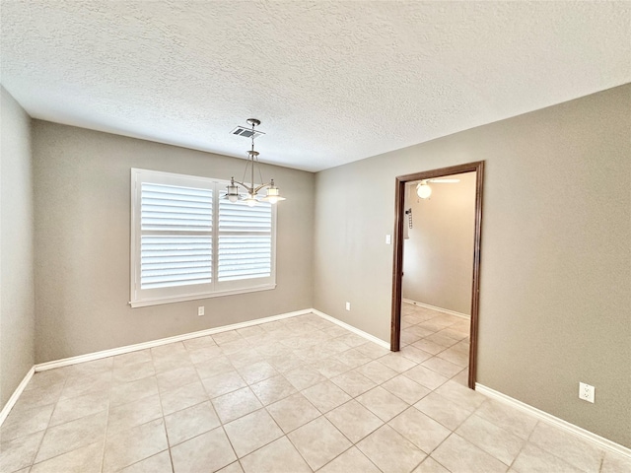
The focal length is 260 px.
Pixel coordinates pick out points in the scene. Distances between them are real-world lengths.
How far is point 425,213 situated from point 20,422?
5940 mm

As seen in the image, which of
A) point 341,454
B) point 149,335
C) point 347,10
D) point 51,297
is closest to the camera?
point 347,10

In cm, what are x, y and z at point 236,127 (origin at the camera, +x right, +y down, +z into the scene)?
(-84, -115, 271)

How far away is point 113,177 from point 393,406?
3818 millimetres

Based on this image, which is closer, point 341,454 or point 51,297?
point 341,454

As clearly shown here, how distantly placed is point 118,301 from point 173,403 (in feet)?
5.07

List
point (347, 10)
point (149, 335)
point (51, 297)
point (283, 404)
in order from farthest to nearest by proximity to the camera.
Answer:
point (149, 335) → point (51, 297) → point (283, 404) → point (347, 10)

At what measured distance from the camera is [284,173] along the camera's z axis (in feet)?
14.4

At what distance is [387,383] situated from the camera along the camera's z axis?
2.59m

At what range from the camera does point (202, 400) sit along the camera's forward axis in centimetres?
228

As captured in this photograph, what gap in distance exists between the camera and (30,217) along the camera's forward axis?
8.32ft

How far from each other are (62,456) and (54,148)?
2806 mm

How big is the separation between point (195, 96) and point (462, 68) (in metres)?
1.98

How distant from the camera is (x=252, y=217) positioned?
4062mm

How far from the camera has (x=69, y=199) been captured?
2.79 meters

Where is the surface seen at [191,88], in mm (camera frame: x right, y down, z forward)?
(-953, -1143, 1980)

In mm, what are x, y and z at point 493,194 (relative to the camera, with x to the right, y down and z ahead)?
(1694, -399, 2447)

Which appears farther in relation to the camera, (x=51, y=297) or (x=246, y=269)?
(x=246, y=269)

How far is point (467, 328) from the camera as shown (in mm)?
4117

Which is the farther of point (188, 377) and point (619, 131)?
point (188, 377)

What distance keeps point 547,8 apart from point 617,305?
197cm

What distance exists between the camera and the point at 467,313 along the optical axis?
182 inches

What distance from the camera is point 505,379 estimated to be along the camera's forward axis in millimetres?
2344
